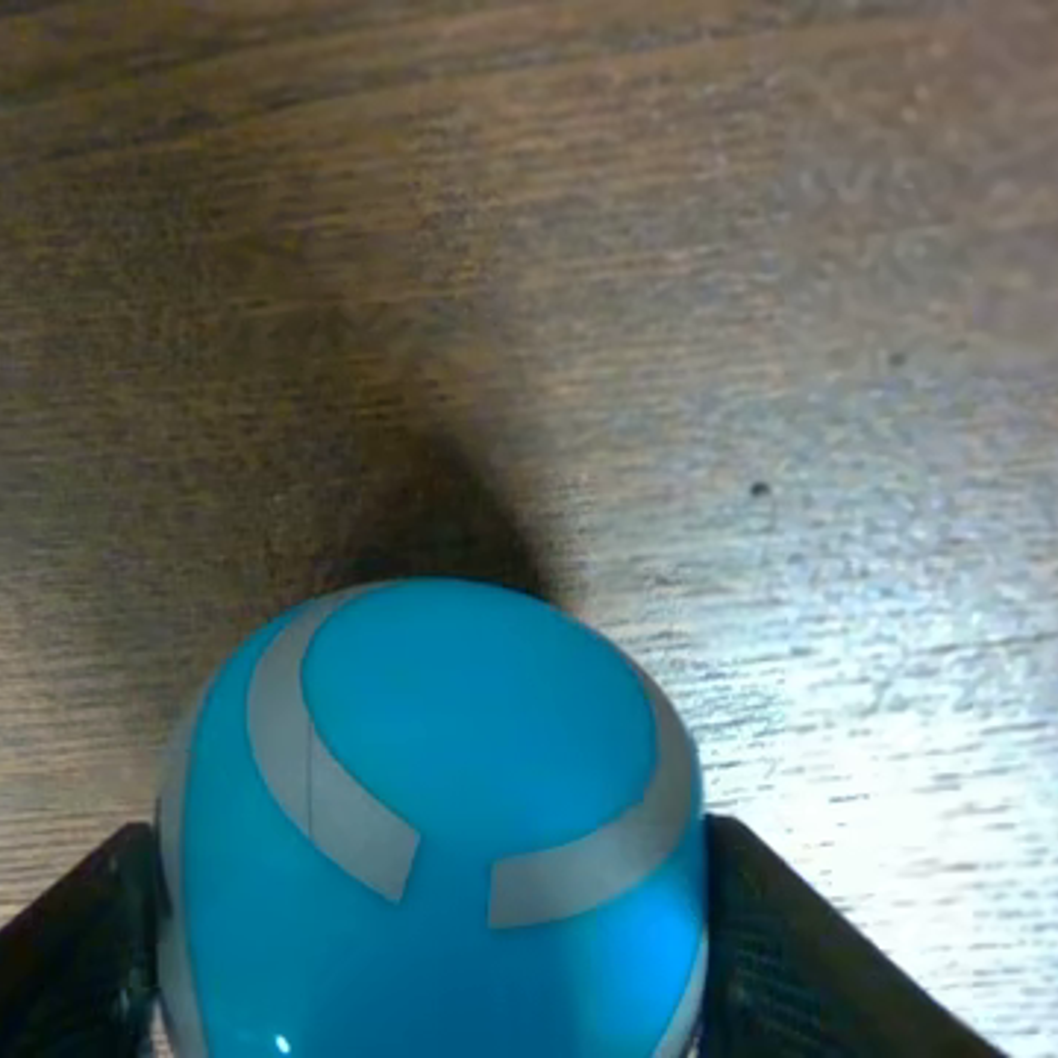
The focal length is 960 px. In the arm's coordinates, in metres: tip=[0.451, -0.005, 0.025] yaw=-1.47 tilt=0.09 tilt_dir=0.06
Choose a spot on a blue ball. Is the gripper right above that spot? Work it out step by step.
Blue ball: pixel (436, 794)
Where the gripper would land: (397, 875)
Error right in the picture ≈ 0.003 m
Error up in the picture ≈ 0.017 m
Picture right, in the arm's axes = (cos(yaw), sin(yaw)) = (cos(-1.47), sin(-1.47)) = (0.101, -0.995)
Picture up, in the arm's axes = (-sin(yaw), cos(yaw)) = (0.995, 0.101)
Move = error right × picture right + error up × picture up = 0.003 × (0.101, -0.995) + 0.017 × (0.995, 0.101) = (0.017, -0.001) m
Goal = tip + move = (0.451, -0.005) + (0.017, -0.001) = (0.468, -0.006) m
Distance to move = √(0.017² + (-0.001)²) = 0.017 m
Lined up (within 0.02 m)? 0.017 < 0.02, so yes
